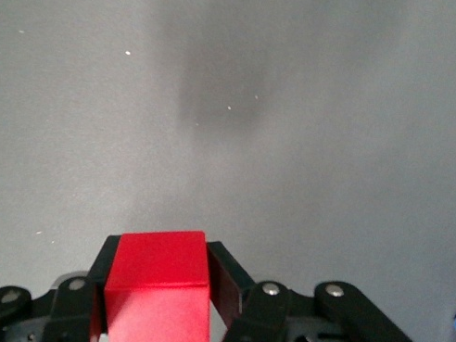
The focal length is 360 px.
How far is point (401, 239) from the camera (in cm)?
25.7
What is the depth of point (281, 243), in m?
0.260
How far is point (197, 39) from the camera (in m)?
0.213
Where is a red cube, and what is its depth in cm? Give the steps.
Pixel: (157, 290)
Endpoints: (105, 293), (209, 293)
Size in pixels = 209 - 105 = 104 px
Real size ≈ 3.3 cm
Depth = focal length · real size / size in pixels = 360 · 3.3 / 104 = 11.4 cm
